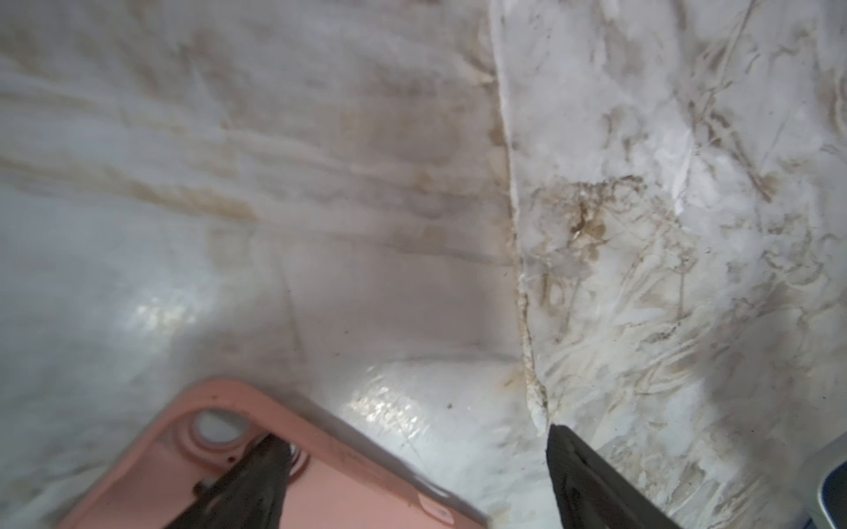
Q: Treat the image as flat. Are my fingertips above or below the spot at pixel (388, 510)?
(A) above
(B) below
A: A
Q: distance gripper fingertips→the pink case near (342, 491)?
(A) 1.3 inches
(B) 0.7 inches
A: A
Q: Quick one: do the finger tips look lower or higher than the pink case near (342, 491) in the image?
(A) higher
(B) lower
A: A
